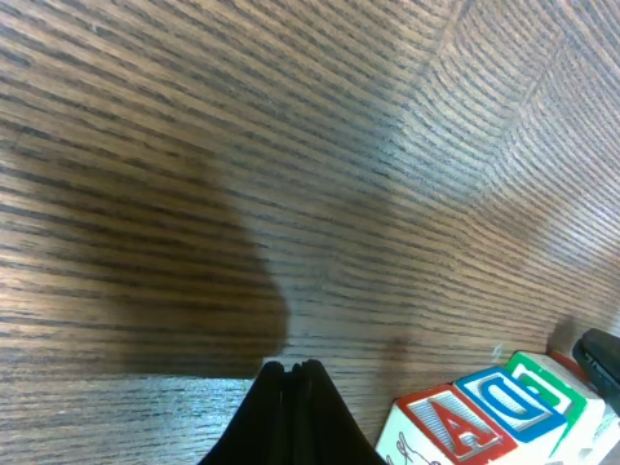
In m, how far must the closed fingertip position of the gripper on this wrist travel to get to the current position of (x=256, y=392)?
0.021

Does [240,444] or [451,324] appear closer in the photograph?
[240,444]

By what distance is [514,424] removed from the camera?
140 mm

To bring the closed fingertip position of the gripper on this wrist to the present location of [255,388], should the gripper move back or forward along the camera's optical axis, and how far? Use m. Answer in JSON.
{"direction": "back", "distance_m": 0.018}

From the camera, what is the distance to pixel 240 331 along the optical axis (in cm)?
9.2

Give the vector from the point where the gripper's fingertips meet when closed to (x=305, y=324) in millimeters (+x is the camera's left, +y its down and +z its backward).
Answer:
(-3, -12, -7)

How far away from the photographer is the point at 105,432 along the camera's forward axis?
0.084m

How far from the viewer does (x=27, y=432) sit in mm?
75

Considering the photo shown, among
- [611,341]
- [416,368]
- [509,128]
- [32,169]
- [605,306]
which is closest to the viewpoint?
[32,169]

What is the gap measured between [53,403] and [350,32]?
8.7 centimetres

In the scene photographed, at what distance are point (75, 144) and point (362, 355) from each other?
0.091 m

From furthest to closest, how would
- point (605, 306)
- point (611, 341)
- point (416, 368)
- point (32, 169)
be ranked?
point (605, 306), point (611, 341), point (416, 368), point (32, 169)

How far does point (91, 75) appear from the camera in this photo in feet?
0.188

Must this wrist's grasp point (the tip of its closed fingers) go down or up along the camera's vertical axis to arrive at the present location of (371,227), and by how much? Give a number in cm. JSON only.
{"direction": "up", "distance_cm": 3.5}

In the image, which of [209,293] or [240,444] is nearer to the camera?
[240,444]

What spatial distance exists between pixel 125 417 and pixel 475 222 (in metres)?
0.102

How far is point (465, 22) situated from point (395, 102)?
0.89 inches

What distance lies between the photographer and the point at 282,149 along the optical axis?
0.078 m

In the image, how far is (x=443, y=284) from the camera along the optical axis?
12.7cm

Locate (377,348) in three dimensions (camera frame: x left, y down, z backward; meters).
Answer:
(-0.020, 0.034, -0.122)

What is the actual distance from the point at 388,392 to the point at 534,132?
0.090 meters

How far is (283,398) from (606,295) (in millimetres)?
197

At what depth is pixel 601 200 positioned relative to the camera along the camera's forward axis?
0.522 ft

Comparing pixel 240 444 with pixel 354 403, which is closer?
pixel 240 444

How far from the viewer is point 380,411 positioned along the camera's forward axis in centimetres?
13.9

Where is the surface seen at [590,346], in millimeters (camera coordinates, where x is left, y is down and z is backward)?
(-113, 46, -171)

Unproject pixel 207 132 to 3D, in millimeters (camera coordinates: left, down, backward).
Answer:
(17, -17, -69)
